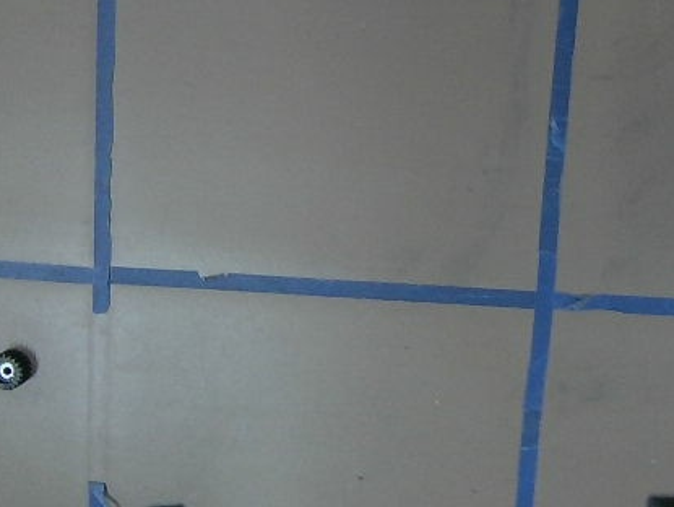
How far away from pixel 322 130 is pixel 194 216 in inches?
3.37

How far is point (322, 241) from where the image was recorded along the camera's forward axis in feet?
1.36

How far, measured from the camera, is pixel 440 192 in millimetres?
407

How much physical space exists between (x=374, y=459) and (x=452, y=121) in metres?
0.20

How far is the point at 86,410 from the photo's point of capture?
0.44m

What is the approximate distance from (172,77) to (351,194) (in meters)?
0.12

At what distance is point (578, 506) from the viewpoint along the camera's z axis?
0.43 meters

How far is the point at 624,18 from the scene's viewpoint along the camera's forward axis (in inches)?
15.25

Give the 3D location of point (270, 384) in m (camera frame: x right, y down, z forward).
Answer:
(-0.038, 0.074, 0.430)

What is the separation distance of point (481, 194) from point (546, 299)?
6.8 centimetres

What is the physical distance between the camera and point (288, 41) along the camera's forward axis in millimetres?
403

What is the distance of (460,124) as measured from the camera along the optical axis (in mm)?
402

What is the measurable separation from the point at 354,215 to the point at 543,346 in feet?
0.42

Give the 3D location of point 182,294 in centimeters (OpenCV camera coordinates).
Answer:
(-8.7, 2.3, 42.7)

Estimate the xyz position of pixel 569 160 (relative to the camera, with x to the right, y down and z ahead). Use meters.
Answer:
(0.124, -0.050, 0.400)

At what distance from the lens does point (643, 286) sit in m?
0.41

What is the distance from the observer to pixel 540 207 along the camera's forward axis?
40.4 centimetres

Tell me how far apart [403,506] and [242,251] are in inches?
6.79
